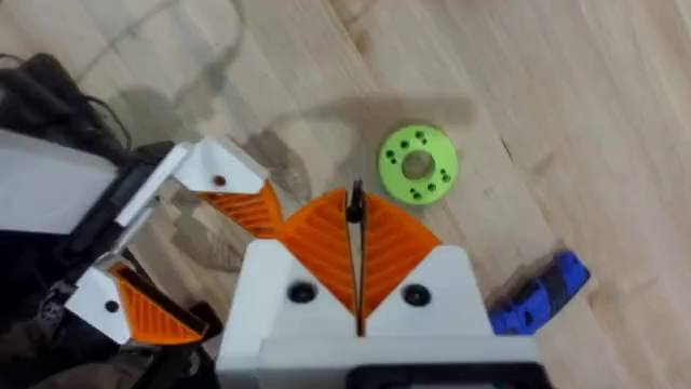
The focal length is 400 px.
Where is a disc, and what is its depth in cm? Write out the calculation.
Location: (417, 163)
Opposite edges: (378, 164), (457, 164)
Size in the image = 457 − 378 = 79 px
True size ≈ 8.8 cm
Distance from the camera = focal length × true size / size in the image = 400 × 8.8 / 79 = 44.6 cm
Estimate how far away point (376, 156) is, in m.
0.46
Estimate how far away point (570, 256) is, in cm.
45.4
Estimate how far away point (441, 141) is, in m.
0.43
